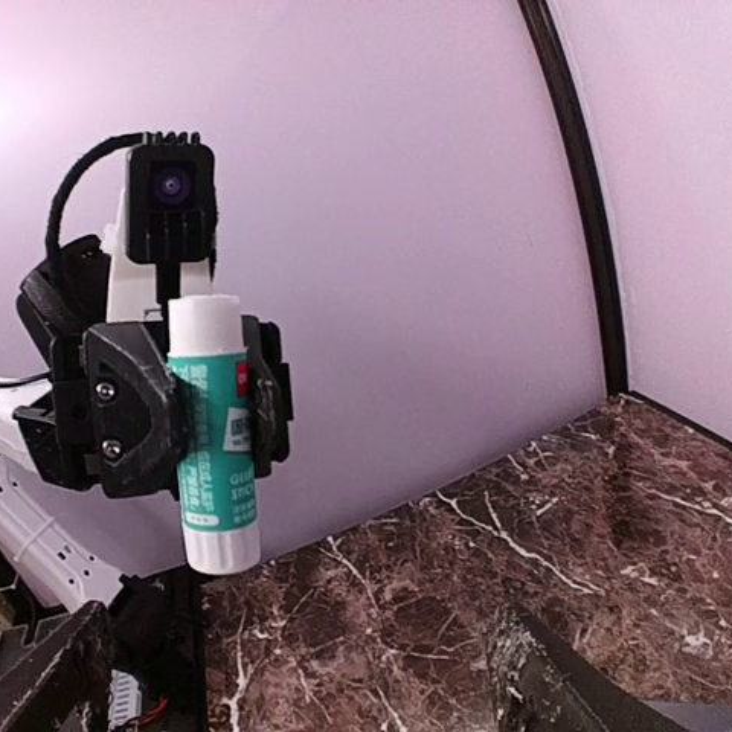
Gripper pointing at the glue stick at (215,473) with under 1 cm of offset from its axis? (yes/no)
no

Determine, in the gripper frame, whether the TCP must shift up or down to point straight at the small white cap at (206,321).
up

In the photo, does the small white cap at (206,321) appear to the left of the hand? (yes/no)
yes

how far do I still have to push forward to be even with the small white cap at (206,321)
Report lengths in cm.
7.1 cm

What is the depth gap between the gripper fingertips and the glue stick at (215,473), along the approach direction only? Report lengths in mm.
54 mm

